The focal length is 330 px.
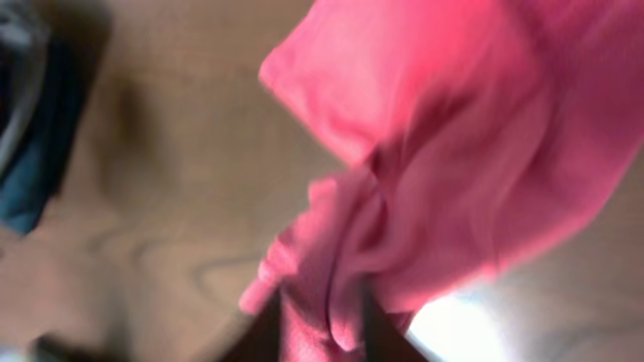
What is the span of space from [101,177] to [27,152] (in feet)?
0.30

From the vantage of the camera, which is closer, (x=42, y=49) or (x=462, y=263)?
(x=462, y=263)

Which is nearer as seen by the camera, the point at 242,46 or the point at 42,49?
the point at 242,46

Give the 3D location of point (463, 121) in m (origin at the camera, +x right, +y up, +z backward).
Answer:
(0.098, 0.040, -0.221)

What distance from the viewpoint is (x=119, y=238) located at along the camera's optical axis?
43.2 cm

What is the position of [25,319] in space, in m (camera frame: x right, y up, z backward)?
(-0.519, -0.247, -0.573)

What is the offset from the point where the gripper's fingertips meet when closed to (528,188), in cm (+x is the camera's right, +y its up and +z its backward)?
(13.7, 2.9, -11.6)

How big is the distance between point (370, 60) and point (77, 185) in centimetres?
46.0

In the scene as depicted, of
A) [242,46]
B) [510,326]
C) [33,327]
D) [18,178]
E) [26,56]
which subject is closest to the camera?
[510,326]

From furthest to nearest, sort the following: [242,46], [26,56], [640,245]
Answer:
1. [26,56]
2. [242,46]
3. [640,245]

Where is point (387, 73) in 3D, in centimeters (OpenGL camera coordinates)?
(5.3, 8.2, -25.2)

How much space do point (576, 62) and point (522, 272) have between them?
0.14m

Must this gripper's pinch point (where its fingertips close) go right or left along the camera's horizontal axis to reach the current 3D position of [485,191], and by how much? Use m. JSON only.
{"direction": "right", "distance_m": 0.110}

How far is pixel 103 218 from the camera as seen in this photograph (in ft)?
1.47

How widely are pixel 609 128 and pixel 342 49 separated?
0.617 feet

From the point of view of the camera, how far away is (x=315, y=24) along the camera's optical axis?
0.28 m

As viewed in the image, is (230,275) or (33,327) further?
(33,327)

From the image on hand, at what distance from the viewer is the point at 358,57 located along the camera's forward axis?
0.863 ft

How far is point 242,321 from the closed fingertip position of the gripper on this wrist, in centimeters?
28.1

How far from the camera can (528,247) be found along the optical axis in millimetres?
216

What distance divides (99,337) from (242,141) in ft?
1.27

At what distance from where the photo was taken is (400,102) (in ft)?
0.80

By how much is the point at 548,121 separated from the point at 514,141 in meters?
0.02

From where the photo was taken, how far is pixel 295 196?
302mm

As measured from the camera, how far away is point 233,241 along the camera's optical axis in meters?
0.34

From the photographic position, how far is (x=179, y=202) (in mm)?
374

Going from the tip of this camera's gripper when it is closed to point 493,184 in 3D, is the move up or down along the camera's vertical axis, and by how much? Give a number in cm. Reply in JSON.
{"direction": "up", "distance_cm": 3.2}
